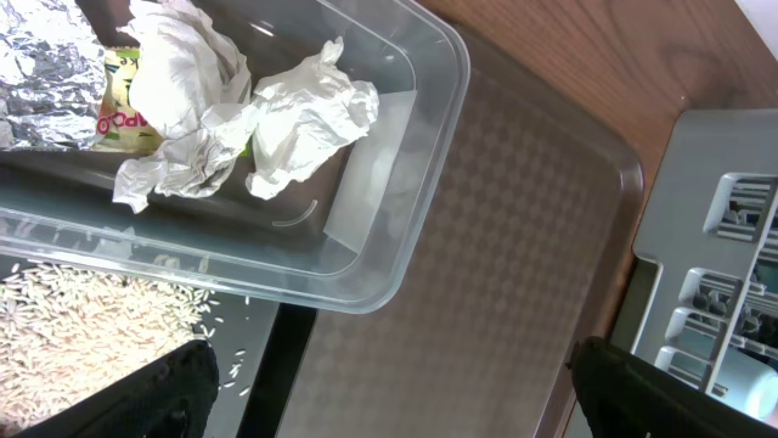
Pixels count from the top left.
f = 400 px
fingertip-to-crumpled silver foil wrapper @ (50, 61) distance ... 0.197 metres
